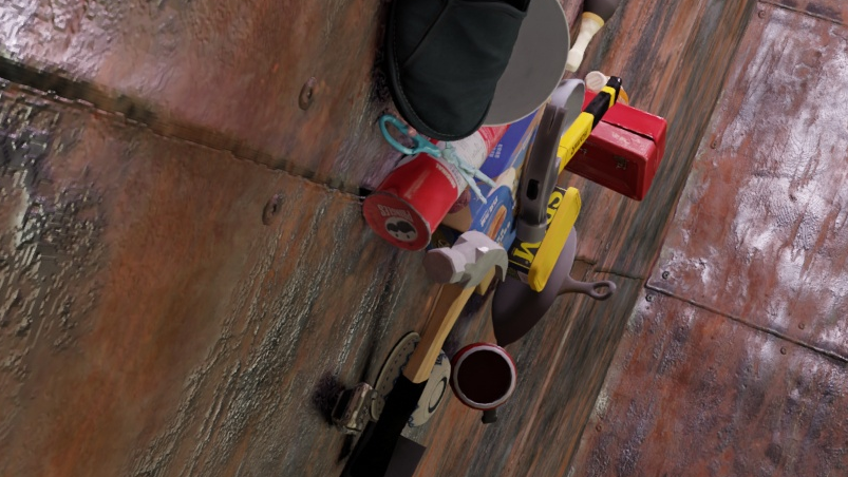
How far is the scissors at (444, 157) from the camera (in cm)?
91.3
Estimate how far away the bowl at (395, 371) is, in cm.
116.8
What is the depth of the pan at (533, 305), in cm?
130.2
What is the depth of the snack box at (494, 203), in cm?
113.5
